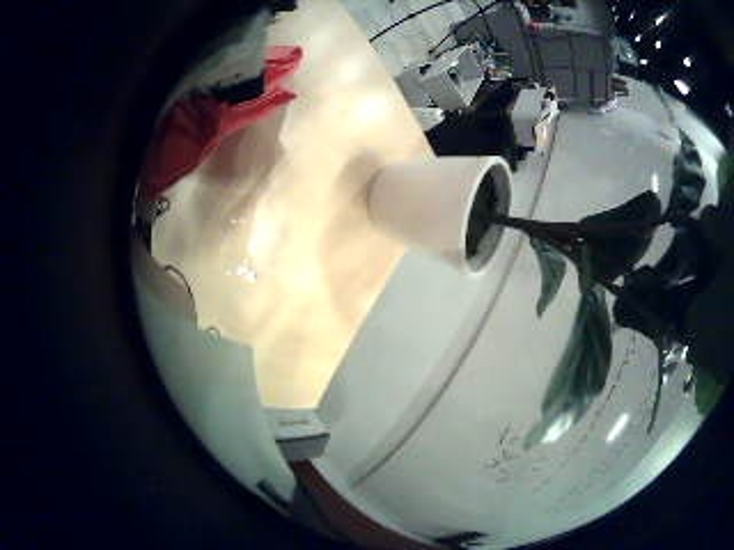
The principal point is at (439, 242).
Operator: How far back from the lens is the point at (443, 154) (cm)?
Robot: 123.4 cm
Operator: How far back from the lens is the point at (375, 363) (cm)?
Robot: 73.9 cm
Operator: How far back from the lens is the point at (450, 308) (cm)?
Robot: 75.4 cm
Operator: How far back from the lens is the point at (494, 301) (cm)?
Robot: 70.0 cm
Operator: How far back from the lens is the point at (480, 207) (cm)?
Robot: 32.3 cm
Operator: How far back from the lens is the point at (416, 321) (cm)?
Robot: 77.7 cm
